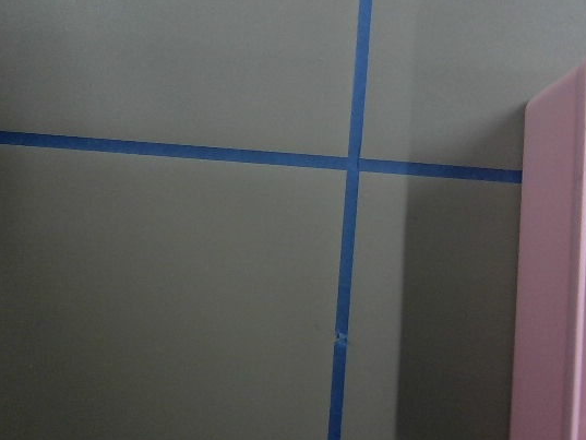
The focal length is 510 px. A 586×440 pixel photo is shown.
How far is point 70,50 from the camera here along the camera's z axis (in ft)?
1.27

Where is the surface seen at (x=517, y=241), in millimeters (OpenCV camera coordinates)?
(172, 17, 388)

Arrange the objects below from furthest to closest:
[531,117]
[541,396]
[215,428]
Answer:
[215,428] > [531,117] > [541,396]

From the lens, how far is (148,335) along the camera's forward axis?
0.39 metres

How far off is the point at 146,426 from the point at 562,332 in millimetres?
304

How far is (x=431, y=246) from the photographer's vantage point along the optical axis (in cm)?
38.9

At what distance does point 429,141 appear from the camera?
387mm

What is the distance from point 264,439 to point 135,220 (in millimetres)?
196

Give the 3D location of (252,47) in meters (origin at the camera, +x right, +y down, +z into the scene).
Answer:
(-0.031, -0.132, 0.386)

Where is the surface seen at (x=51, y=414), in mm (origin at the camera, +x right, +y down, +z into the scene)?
(-187, 151, 397)

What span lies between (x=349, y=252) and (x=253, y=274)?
0.248 ft

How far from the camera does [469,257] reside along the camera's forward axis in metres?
0.39

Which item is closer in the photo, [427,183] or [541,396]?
[541,396]

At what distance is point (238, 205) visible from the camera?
0.39 m

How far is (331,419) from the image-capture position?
395 millimetres

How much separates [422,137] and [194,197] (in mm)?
181

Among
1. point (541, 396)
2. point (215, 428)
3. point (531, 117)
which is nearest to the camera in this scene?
point (541, 396)

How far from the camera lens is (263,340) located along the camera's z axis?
39.3 centimetres

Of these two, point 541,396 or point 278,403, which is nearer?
point 541,396

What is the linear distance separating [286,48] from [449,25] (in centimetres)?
12.5

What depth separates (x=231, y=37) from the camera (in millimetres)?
386

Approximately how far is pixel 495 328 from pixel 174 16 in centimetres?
34.3
